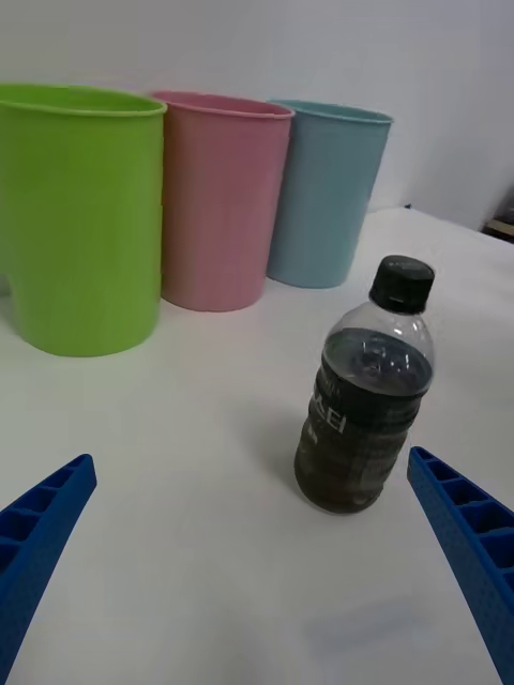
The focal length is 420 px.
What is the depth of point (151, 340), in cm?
46.2
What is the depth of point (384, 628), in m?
0.245
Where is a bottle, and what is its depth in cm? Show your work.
Location: (368, 417)
Edge pixels: (317, 371), (422, 398)
Size in pixels = √((422 − 317)² + (398 − 371)²) = 108 px
True size ≈ 6.4 cm
Distance from the camera = focal length × true size / size in pixels = 420 × 6.4 / 108 = 24.9 cm
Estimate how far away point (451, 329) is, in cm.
55.5
